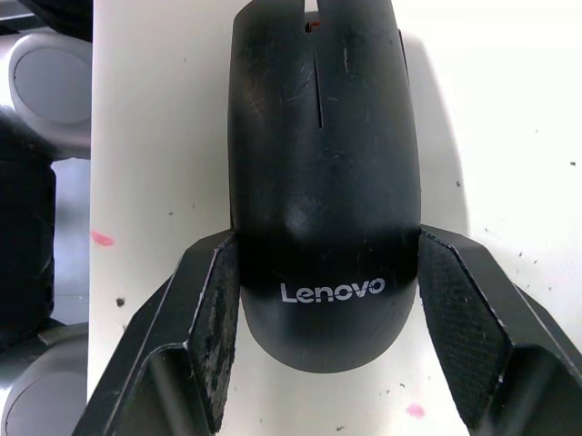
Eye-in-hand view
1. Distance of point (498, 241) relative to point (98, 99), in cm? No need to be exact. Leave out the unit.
16
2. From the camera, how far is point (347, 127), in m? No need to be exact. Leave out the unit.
0.09
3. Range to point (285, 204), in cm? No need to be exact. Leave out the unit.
9
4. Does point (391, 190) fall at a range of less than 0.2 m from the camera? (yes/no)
Yes
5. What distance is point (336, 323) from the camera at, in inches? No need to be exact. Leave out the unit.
3
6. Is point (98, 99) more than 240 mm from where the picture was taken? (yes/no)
No
